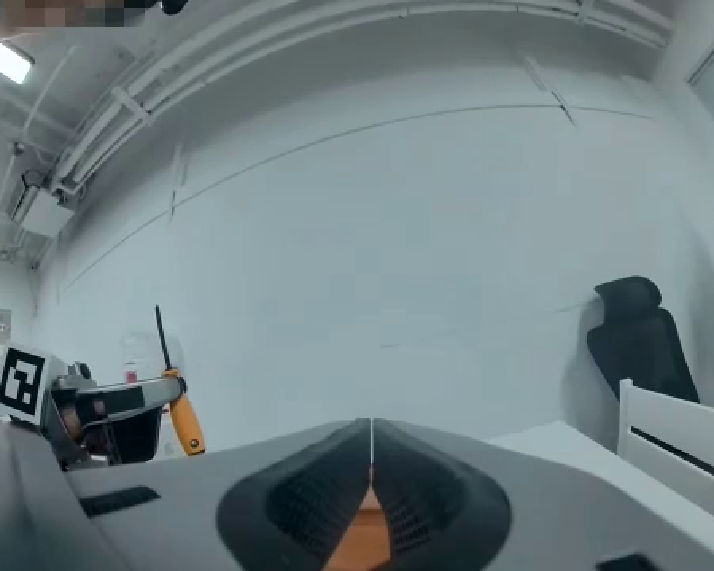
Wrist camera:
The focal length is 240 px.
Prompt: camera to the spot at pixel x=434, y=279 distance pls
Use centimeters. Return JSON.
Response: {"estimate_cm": 90.0}

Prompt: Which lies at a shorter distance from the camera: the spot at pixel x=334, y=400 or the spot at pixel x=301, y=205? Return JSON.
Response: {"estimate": "spot at pixel x=334, y=400"}

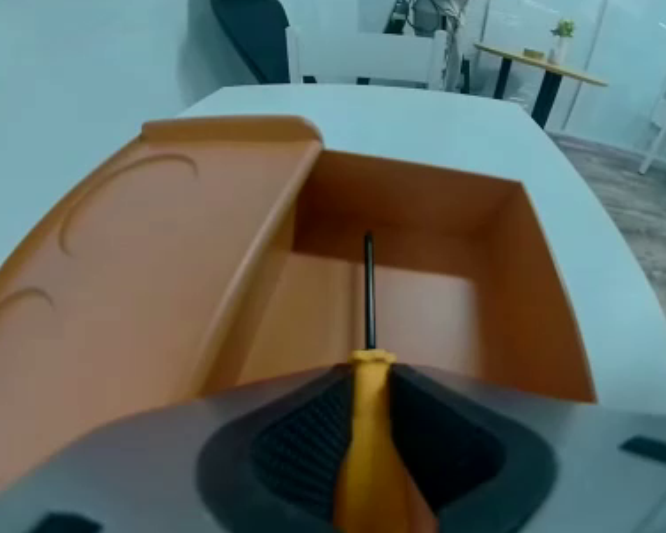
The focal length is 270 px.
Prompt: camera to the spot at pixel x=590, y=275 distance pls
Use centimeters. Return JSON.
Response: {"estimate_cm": 14.5}

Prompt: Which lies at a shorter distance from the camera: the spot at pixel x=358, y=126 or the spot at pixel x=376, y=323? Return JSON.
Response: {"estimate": "spot at pixel x=376, y=323"}

